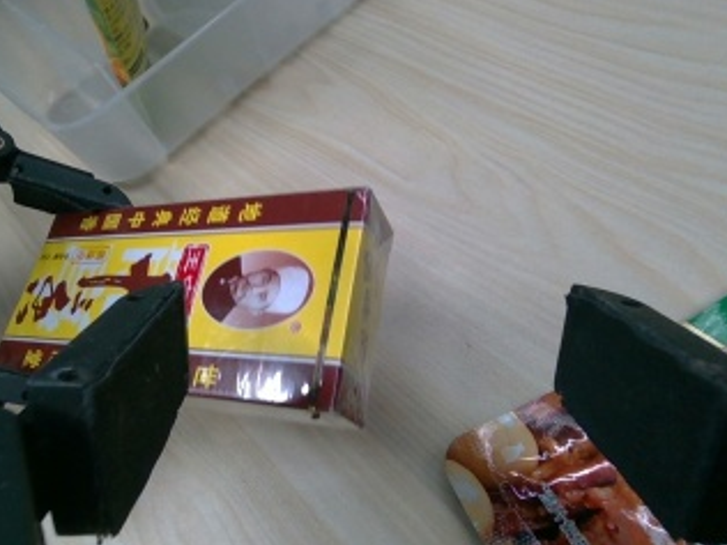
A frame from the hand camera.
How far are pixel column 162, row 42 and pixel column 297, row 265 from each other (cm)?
It comes to 28.0cm.

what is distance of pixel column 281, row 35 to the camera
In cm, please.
I'd say 27.3cm.

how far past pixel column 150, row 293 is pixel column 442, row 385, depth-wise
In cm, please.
9.7cm behind.

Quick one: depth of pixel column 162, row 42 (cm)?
Depth: 32.8cm.

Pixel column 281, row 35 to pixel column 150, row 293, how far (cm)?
It's about 23.5cm.

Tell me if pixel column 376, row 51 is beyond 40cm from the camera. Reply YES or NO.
NO.

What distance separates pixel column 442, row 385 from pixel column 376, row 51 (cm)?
I get 19.5cm.

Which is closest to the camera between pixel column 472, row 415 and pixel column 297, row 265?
Pixel column 297, row 265 is closer.

